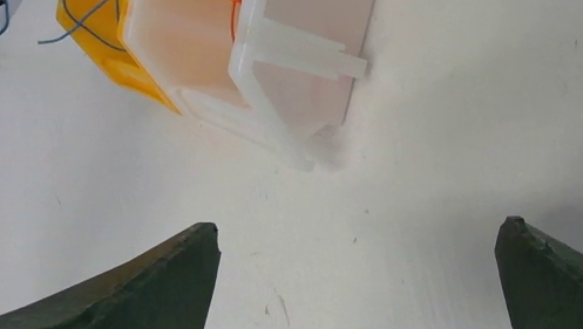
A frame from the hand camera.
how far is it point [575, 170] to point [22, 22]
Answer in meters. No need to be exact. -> 0.78 meters.
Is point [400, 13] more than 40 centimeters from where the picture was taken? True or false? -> False.
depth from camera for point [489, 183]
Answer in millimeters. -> 209 millimeters.
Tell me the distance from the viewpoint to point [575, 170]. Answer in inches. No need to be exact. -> 7 inches.
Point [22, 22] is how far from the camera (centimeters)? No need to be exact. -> 76 centimeters.
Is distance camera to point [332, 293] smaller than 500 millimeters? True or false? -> True.
